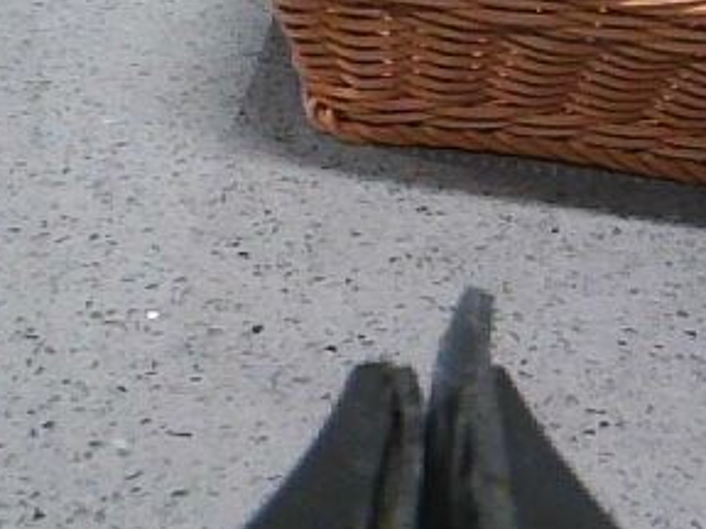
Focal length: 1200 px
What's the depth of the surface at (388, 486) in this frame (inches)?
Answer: Approx. 3.8 inches
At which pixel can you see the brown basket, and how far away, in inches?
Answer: (636, 60), 11.1 inches
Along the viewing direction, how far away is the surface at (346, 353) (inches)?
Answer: Approx. 9.6 inches
